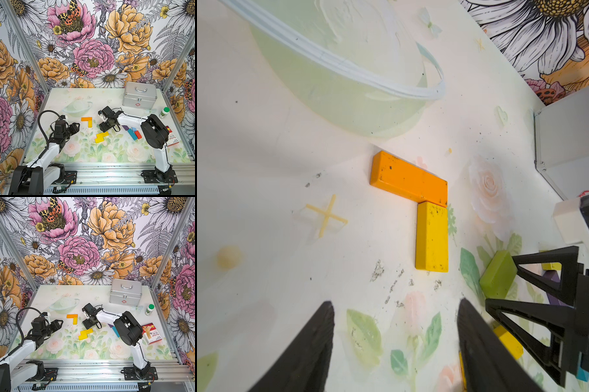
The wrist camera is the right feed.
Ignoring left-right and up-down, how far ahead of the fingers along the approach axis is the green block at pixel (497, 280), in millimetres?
123 mm.
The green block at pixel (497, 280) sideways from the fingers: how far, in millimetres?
Right: 116 mm.
